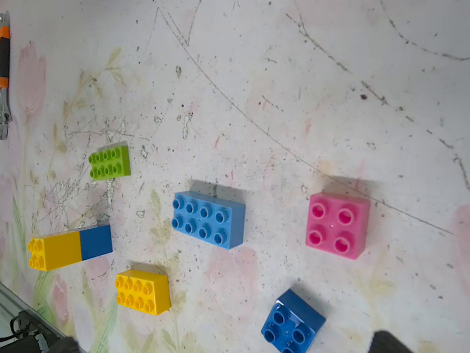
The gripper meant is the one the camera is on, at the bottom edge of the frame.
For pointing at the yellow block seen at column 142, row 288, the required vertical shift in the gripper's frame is down.
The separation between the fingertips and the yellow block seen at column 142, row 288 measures 23.3 cm.
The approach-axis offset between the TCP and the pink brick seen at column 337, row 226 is 9.0 cm.
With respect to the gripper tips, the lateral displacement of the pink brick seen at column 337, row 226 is 6.9 cm right.
